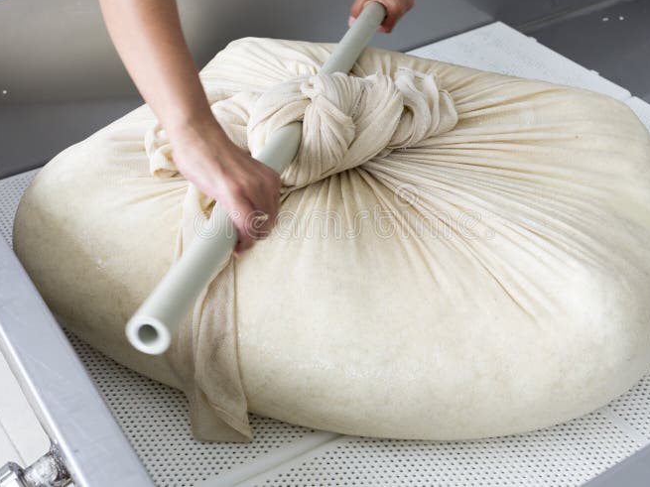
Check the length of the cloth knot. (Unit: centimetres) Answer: approx. 32 centimeters
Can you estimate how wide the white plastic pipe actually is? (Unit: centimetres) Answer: approx. 3 centimeters
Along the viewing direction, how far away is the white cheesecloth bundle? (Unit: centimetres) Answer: approx. 141 centimeters
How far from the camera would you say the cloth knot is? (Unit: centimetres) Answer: approx. 142 centimeters
